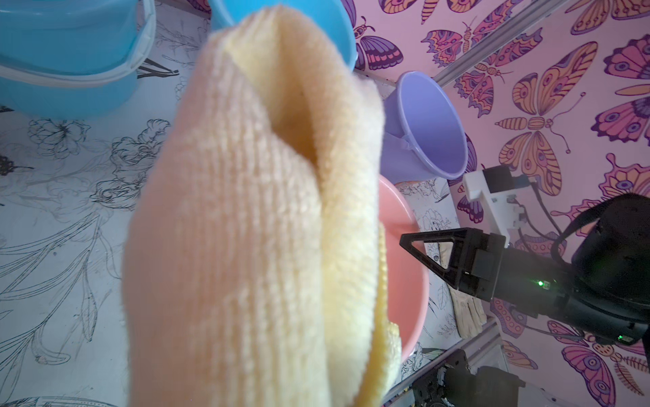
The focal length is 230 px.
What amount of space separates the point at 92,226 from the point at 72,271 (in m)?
0.051

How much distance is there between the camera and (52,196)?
0.271 meters

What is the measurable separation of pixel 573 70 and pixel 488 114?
180mm

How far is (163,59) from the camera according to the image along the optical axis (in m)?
0.380

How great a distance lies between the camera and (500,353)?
662 millimetres

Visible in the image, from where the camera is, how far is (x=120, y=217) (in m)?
0.299

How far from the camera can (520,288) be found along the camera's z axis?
0.804 feet

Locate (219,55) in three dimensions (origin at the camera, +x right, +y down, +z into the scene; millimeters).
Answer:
(-21, -31, 52)

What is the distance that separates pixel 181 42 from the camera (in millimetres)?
402

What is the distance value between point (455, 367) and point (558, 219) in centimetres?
43.3

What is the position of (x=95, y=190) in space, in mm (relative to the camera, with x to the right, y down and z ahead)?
(-280, -11, 293)

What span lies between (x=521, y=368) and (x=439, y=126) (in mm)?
706

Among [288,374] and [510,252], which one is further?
[510,252]

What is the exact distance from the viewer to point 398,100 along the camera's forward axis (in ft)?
1.255

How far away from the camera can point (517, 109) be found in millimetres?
632

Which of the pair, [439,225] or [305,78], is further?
[439,225]

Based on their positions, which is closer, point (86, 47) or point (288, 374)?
point (288, 374)

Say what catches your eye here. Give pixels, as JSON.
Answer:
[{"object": "cloth", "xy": [245, 229]}]
